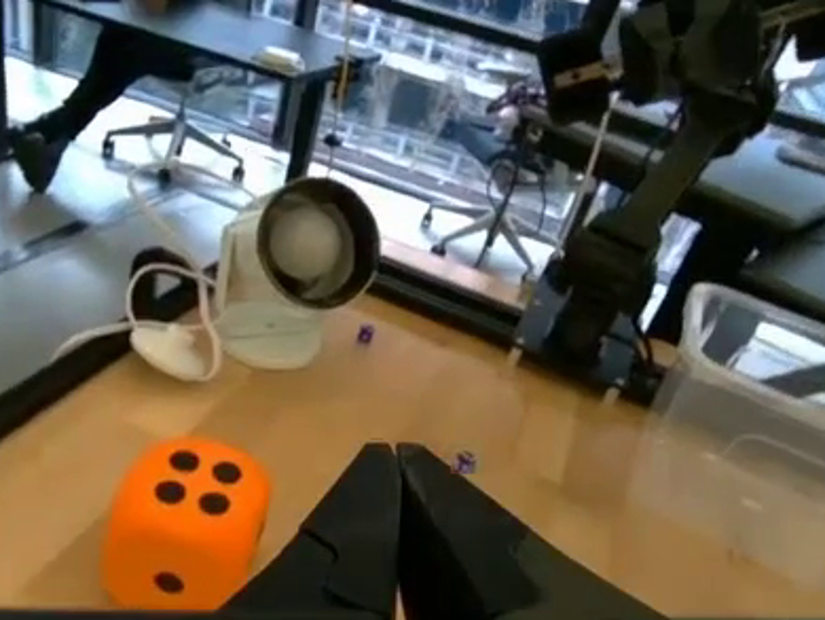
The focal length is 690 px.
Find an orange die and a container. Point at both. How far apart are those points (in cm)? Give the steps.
Orange die: pixel (191, 502), depth ≈ 37.5 cm
Container: pixel (819, 481), depth ≈ 49.4 cm
Difference in the image plane ≈ 43.5 cm
Depth difference = 49.4 - 37.5 = 11.9 cm
Straight-line distance = sqrt(difference in the image plane^2 + depth difference^2) = sqrt(43.5^2 + 11.9^2) = 45.1 cm
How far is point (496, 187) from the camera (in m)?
3.343
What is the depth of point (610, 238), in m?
0.693
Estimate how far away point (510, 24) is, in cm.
294.9
